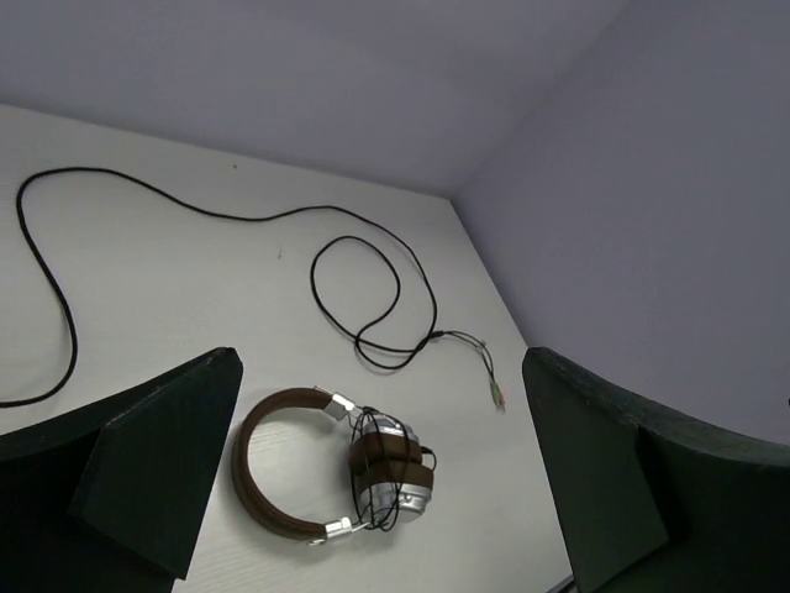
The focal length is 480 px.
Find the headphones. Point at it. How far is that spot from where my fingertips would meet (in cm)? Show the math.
Where the fingertips would meet: pixel (379, 356), depth: about 14.9 cm
Headphones: pixel (390, 478), depth: about 47.4 cm
Ahead = object depth - fingertip depth = 47.4 - 14.9 = 32.5 cm
Right of the fingertips: about -0.2 cm
Down from the fingertips: about 15.6 cm
Straight-line distance = sqrt(ahead^2 + right^2 + down^2) = sqrt(32.5^2 + (-0.2)^2 + 15.6^2) = 36.1 cm
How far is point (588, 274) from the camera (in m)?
0.817
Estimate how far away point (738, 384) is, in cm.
65.8
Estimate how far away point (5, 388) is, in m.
0.390
